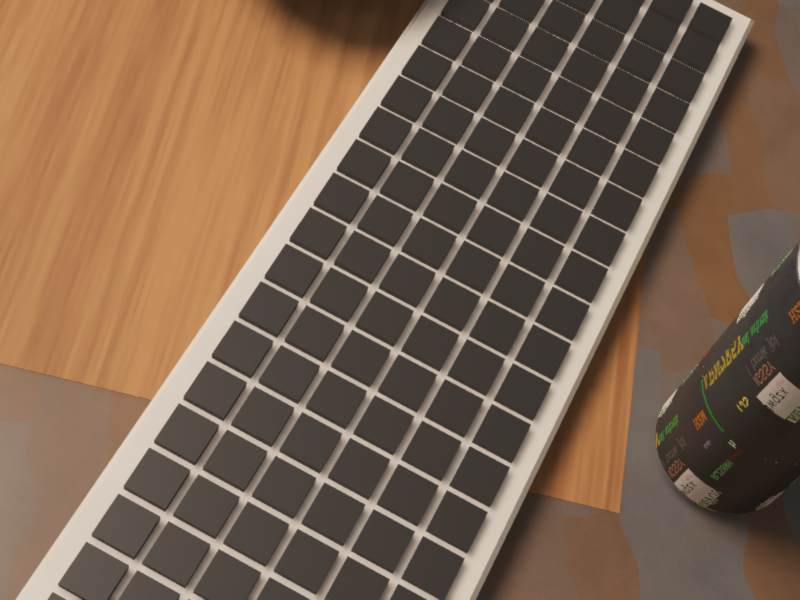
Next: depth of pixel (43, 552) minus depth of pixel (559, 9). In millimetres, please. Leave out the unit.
-134

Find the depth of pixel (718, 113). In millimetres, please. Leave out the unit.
590

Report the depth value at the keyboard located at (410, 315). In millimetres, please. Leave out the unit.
494

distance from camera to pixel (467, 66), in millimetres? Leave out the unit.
558

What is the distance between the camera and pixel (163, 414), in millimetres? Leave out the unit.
462

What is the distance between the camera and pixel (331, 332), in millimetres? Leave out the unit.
485

